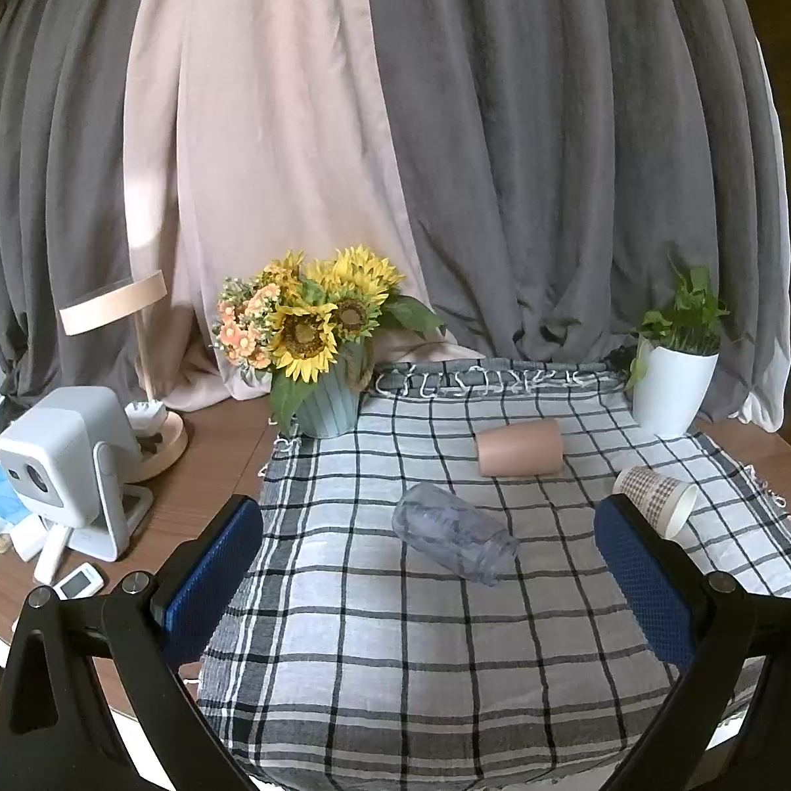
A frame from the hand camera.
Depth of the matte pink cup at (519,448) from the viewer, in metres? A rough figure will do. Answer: Around 0.50 metres.
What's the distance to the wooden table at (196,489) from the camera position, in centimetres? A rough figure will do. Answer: Estimated at 50 centimetres.
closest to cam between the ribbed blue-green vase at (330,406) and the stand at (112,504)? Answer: It looks like the stand is nearer.
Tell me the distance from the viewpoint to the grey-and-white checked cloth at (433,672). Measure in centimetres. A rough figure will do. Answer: I'd estimate 29 centimetres.
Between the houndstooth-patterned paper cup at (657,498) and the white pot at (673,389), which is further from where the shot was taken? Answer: The white pot is further away.
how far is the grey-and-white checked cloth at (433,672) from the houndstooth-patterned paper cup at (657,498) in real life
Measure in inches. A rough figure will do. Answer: I'd say 12 inches.
